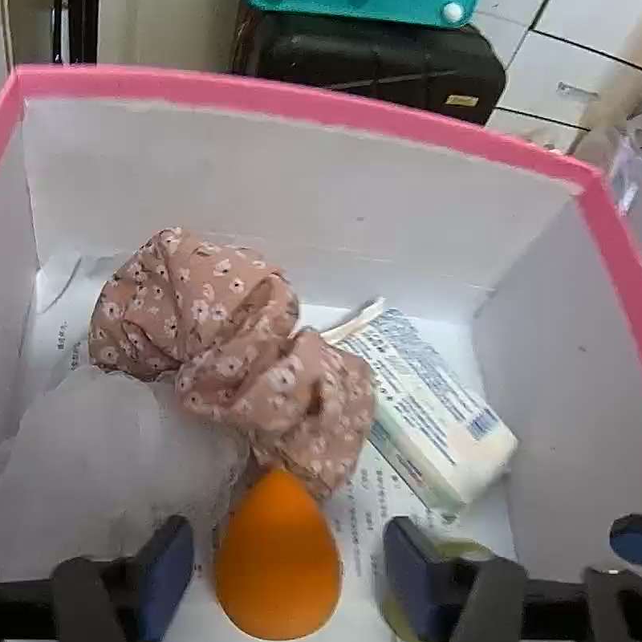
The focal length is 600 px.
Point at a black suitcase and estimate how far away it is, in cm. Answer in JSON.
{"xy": [369, 66], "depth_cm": 64.6}
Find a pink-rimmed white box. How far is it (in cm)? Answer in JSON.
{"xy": [305, 96], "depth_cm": 16.8}
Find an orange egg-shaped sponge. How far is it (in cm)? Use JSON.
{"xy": [278, 566], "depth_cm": 17.2}
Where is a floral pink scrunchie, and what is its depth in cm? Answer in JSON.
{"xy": [230, 353], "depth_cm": 17.3}
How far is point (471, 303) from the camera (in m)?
0.261
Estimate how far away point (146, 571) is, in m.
0.106
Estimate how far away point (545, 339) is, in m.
0.218
